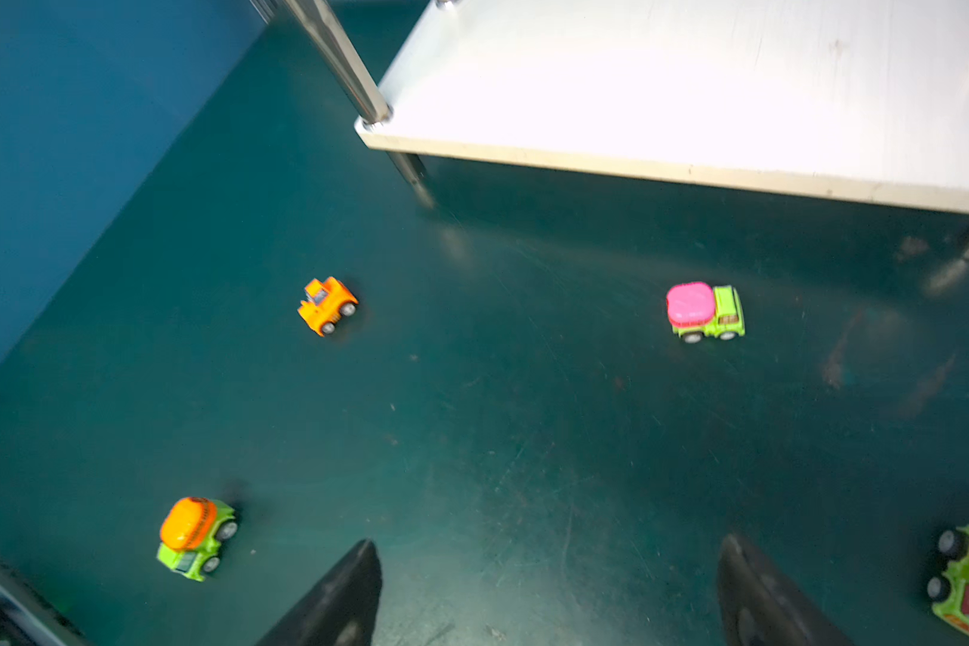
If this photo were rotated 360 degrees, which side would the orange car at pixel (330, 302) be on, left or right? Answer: left
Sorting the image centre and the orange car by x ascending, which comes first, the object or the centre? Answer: the object
